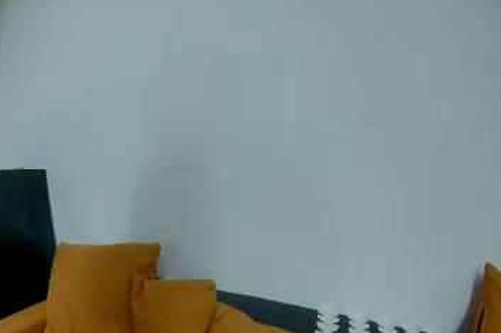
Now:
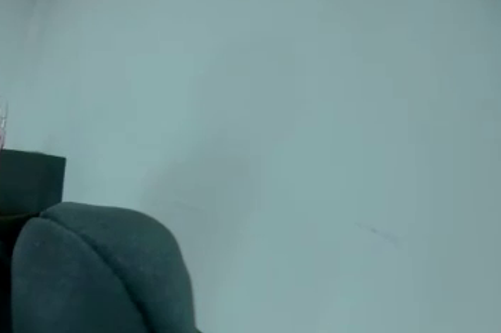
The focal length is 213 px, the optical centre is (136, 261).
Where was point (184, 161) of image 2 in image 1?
[161, 126]
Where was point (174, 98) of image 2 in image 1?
[135, 74]
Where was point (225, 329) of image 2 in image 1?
[255, 281]
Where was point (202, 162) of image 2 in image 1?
[179, 121]
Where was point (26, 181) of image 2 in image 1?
[11, 199]
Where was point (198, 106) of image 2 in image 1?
[159, 73]
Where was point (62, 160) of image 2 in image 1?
[42, 171]
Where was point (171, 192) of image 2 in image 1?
[157, 160]
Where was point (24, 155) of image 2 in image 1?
[4, 174]
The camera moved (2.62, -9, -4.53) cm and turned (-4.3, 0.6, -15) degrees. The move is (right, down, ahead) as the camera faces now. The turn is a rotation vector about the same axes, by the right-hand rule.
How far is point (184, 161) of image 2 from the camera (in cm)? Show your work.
Same point in image 1: (161, 126)
Lens distortion: too large to triangulate
Estimated depth ≈ 48.5 cm
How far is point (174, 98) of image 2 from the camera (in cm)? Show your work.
Same point in image 1: (135, 74)
Lens distortion: too large to triangulate
Estimated depth ≈ 46.1 cm
